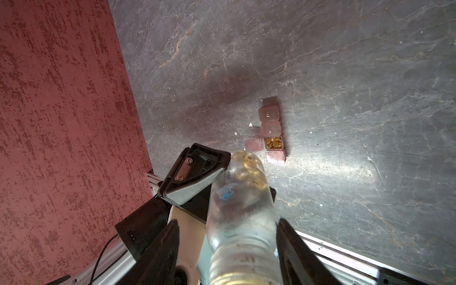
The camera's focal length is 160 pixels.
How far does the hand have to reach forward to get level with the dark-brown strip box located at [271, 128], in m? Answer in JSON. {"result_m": 0.235}
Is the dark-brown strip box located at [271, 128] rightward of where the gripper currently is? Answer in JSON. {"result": true}
